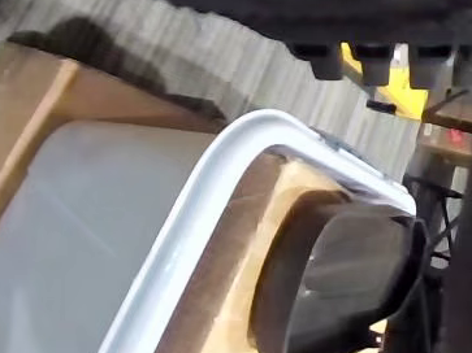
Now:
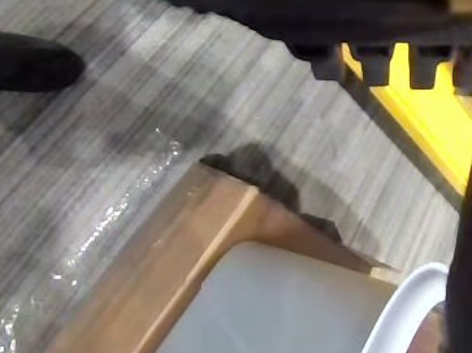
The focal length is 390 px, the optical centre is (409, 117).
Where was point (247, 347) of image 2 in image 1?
[76, 218]
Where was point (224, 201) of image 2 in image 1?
[36, 79]
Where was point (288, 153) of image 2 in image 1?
[132, 28]
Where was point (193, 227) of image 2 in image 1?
[8, 113]
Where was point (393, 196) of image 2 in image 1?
[281, 72]
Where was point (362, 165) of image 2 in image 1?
[236, 39]
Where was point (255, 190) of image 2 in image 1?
[74, 64]
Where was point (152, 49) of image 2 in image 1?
out of view
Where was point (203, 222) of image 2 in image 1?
[18, 106]
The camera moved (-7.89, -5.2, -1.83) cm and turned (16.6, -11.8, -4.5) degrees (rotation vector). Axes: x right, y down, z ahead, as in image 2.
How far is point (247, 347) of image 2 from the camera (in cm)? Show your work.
Match in image 1: (76, 218)
Lens distortion: small
With the camera's turn undone = (76, 218) rotated by (-16.6, 11.8, 4.5) degrees = (159, 303)
Shift in x = 159 − 247 = -88 px
Pixels from centre = 159 − 409 = -250 px
Depth = (focal length × move right − pixels from centre × move ahead) ÷ shift = (390 × (-7.89) − (-250) × (-1.83)) ÷ (-88) = (-3077.1 − 457.5) ÷ (-88) = -3534.6 ÷ (-88) = 40.2 cm
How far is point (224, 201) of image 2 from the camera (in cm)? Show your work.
Match in image 1: (36, 79)
Lens distortion: small
With the camera's turn undone = (36, 79) rotated by (-16.6, 11.8, 4.5) degrees = (164, 168)
Shift in x = 164 − 224 = -60 px
Pixels from centre = 164 − 409 = -245 px
Depth = (focal length × move right − pixels from centre × move ahead) ÷ shift = (390 × (-7.89) − (-245) × (-1.83)) ÷ (-60) = (-3077.1 − 448.35) ÷ (-60) = -3525.45 ÷ (-60) = 58.8 cm
